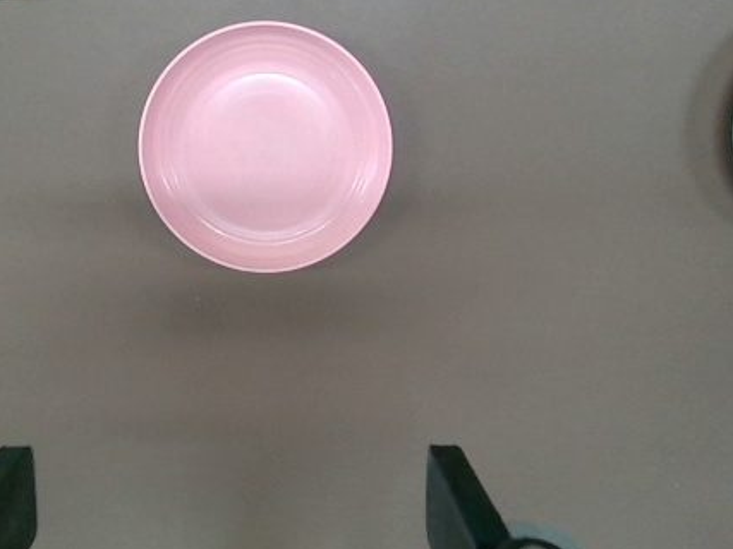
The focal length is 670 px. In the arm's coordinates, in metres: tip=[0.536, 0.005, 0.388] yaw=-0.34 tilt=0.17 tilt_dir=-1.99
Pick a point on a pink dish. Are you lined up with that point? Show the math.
Pink dish: at (266, 146)
Where the gripper would land: (267, 165)
Error right in the picture ≈ -0.001 m
Error up in the picture ≈ 0.015 m
Picture right, in the arm's axes = (cos(yaw), sin(yaw)) = (cos(-0.34), sin(-0.34)) = (0.943, -0.333)
Picture up, in the arm's axes = (-sin(yaw), cos(yaw)) = (0.333, 0.943)
Move = error right × picture right + error up × picture up = -0.001 × (0.943, -0.333) + 0.015 × (0.333, 0.943) = (0.004, 0.014) m
Target = tip + move = (0.536, 0.005) + (0.004, 0.014) = (0.540, 0.019) m
Length of the move = √(0.004² + 0.014²) = 0.015 m
Lined up (within 0.02 m)? 0.015 < 0.02, so yes
